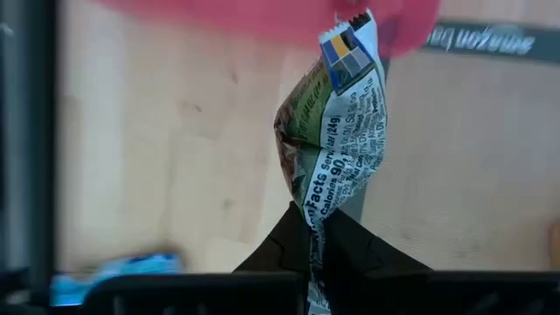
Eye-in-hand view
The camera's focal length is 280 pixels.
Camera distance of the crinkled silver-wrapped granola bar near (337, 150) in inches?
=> Depth: 3.4 in.
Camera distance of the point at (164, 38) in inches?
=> Depth: 9.7 in.
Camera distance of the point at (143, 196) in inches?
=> Depth: 10.7 in.
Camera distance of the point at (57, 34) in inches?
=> Depth: 10.1 in.
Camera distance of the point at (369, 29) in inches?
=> Depth: 3.0 in.
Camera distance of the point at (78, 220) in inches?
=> Depth: 11.2 in.
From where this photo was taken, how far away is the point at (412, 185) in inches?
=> Its depth is about 9.3 in.
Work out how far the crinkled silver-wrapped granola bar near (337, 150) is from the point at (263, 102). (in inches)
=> Just about 6.6 in.
